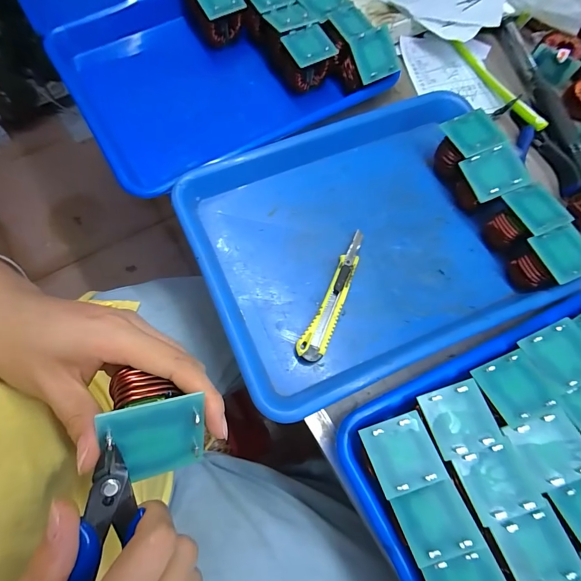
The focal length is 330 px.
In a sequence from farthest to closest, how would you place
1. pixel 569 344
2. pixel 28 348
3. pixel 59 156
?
pixel 59 156 → pixel 569 344 → pixel 28 348

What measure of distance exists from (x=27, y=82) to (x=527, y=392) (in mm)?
1728

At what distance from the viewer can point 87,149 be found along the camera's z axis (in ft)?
4.33

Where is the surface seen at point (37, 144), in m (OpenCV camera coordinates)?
(-1.031, -0.583, 1.304)

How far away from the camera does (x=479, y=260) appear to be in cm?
35.3

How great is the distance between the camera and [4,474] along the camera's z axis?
5.45 inches

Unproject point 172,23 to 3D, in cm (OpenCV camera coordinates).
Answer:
(-15.0, -32.6, 42.6)

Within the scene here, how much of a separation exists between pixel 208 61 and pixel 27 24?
1.26 meters

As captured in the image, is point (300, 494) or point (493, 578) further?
point (300, 494)

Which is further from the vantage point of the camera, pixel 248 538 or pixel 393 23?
pixel 393 23

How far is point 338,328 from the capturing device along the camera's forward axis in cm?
31.2

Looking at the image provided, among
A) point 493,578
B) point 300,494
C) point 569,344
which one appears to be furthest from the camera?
point 300,494

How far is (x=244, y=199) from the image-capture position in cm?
35.2

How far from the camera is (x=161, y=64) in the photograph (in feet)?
1.43

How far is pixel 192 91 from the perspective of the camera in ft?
1.38

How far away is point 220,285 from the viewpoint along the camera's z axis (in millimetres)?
299

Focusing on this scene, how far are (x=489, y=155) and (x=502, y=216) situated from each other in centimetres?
5.9

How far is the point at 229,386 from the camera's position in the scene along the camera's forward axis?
449 mm

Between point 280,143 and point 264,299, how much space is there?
0.522 ft

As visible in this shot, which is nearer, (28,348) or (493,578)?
(28,348)

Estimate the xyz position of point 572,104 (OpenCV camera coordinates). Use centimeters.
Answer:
(32.6, -21.3, 43.7)

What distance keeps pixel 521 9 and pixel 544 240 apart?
33.7cm

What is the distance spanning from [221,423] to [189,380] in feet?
0.09
